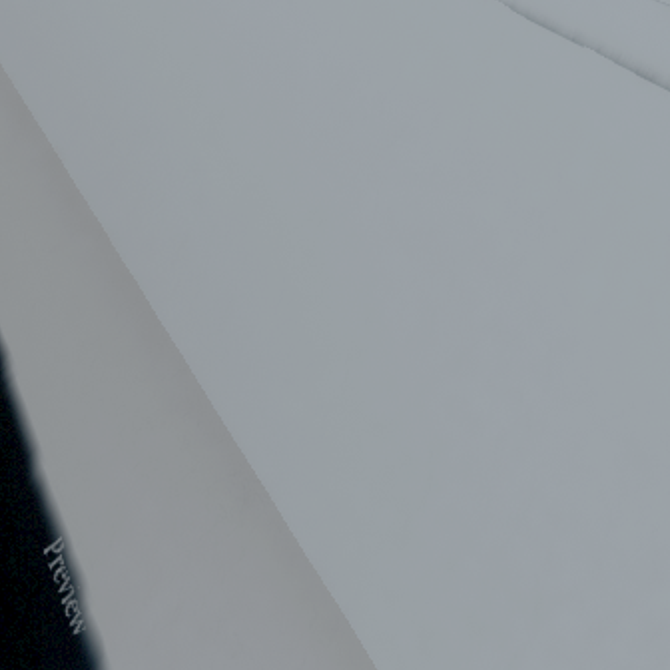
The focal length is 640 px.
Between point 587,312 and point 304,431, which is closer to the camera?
point 587,312

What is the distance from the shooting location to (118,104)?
488 cm

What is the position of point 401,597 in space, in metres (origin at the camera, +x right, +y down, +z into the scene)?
(0.25, 0.98, 2.28)

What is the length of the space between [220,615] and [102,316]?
2.35 m

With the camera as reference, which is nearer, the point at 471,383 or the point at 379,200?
the point at 471,383

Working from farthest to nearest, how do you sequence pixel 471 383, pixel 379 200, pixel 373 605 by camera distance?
1. pixel 379 200
2. pixel 471 383
3. pixel 373 605

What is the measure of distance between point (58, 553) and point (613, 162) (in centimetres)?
364

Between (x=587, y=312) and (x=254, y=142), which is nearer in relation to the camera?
(x=587, y=312)

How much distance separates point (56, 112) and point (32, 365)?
1898 millimetres

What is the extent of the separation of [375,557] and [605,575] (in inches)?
33.9

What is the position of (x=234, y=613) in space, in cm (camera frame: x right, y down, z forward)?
(-48, 137, 311)

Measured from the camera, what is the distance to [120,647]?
3.34 meters

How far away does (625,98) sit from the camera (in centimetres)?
282

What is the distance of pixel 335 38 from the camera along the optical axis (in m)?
4.04

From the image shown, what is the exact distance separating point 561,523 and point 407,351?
0.99 metres

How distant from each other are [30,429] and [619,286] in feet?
12.5

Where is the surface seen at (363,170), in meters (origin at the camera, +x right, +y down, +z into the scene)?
(0.17, -0.84, 3.42)

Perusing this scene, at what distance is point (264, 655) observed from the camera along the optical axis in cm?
293

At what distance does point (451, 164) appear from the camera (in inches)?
124

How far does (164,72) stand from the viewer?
4798 millimetres

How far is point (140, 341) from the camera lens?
4368mm

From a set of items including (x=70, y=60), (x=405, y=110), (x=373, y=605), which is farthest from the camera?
(x=70, y=60)

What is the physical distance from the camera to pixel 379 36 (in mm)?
3867
